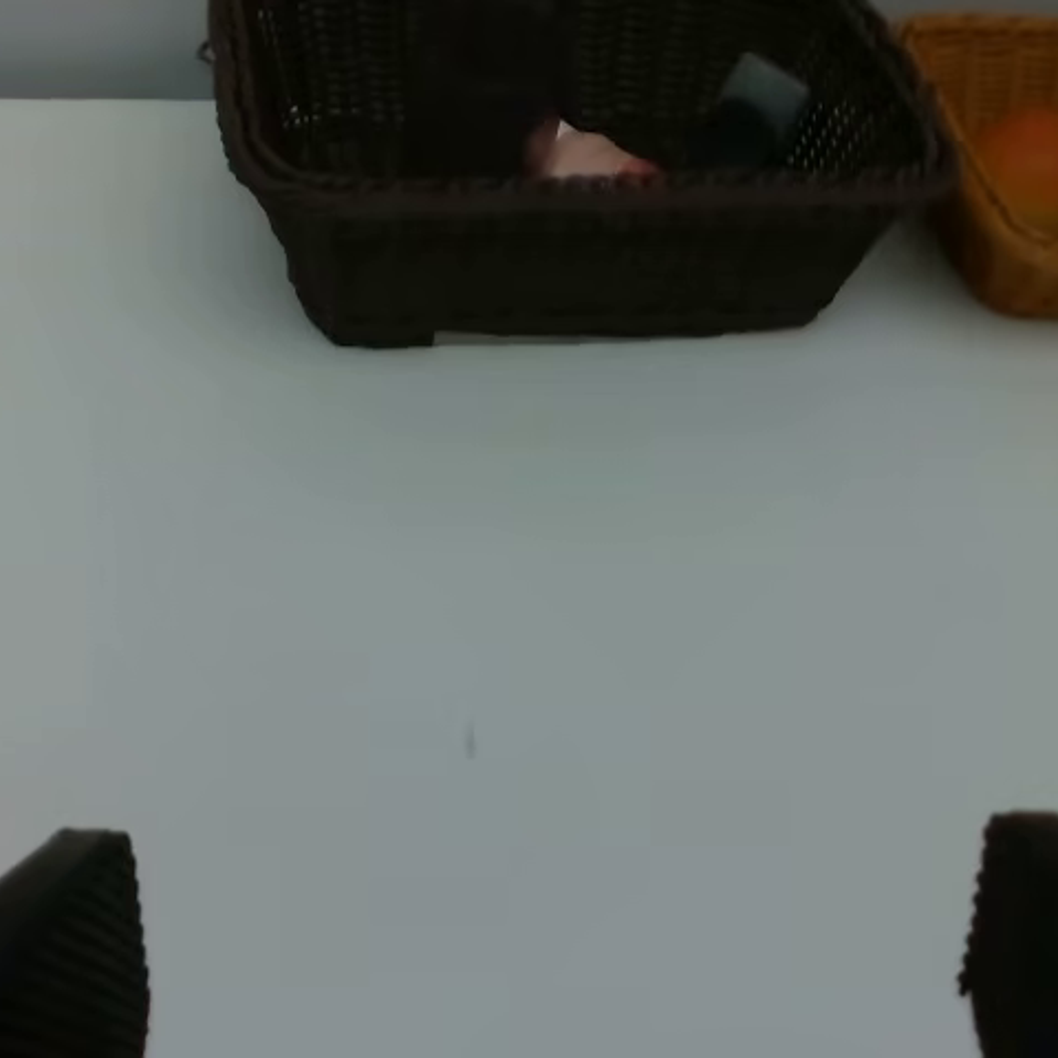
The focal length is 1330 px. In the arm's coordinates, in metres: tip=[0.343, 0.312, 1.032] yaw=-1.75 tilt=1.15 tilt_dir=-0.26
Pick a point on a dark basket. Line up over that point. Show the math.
Dark basket: at (576, 252)
Going straight down, the gripper lands: below the picture
Error right in the picture ~ 0.057 m
Error up in the picture ~ 0.379 m
Picture right, in the arm's axes = (cos(yaw), sin(yaw)) = (cos(-1.75), sin(-1.75)) = (-0.178, -0.984)
Picture up, in the arm's axes = (-sin(yaw), cos(yaw)) = (0.984, -0.178)
Move = error right * picture right + error up * picture up = 0.057 * (-0.178, -0.984) + 0.379 * (0.984, -0.178) = (0.363, -0.124) m
Target = tip + move = (0.343, 0.312) + (0.363, -0.124) = (0.706, 0.188) m
Distance to move = sqrt(0.363**2 + (-0.124)**2) = 0.384 m
Already lined up (within 0.02 m)? 0.384 >= 0.02, so no
